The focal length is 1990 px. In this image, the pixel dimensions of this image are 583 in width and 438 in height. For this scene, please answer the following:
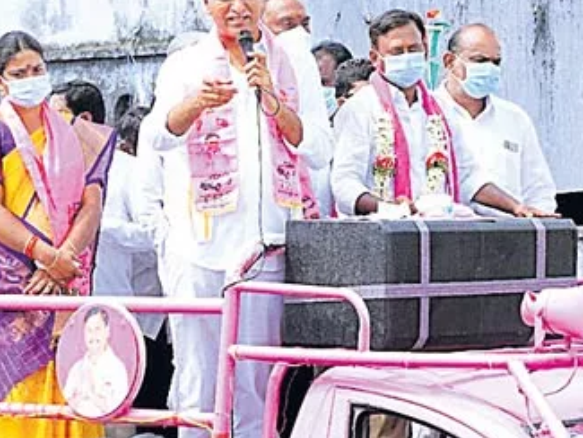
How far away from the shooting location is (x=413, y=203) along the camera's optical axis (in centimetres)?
638

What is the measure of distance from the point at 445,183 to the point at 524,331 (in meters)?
0.98

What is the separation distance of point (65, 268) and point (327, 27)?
3844 mm

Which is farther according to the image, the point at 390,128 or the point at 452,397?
the point at 390,128

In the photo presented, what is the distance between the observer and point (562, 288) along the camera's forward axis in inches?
220

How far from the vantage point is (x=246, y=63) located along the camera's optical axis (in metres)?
6.20

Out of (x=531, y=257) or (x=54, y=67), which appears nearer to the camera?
(x=531, y=257)

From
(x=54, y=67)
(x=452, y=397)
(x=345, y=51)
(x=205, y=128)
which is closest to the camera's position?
(x=452, y=397)

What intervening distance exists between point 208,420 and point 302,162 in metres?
1.14

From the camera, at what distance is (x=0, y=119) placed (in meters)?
6.48

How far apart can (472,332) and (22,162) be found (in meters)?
1.62

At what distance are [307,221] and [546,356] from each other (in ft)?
3.04

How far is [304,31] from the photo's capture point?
786 centimetres

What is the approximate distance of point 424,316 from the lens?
5659mm

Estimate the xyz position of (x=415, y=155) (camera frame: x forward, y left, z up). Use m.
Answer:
(6.74, -0.42, 0.22)

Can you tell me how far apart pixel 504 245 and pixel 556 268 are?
0.26 meters

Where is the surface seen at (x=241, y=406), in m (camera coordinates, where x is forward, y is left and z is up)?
(5.96, 0.15, -0.56)

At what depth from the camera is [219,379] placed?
18.4ft

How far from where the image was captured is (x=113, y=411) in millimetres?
5689

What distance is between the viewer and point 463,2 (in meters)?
10.8

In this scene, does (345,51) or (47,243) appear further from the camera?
(345,51)

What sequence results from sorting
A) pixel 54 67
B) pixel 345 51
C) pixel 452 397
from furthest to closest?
1. pixel 54 67
2. pixel 345 51
3. pixel 452 397

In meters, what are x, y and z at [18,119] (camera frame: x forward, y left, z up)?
(6.49, 0.89, 0.33)
